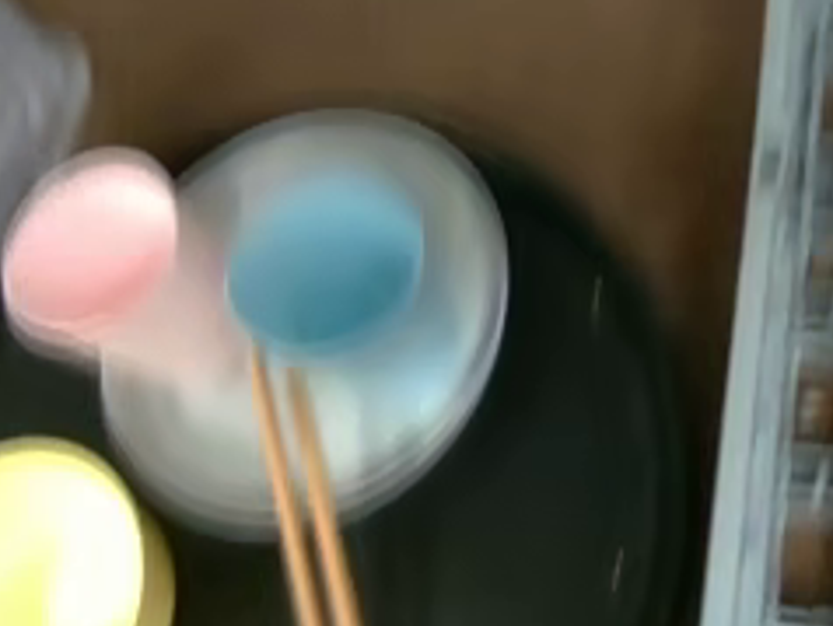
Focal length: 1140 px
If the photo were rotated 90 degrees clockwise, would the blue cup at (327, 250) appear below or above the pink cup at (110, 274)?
below
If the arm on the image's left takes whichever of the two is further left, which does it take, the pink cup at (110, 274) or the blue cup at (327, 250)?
the pink cup
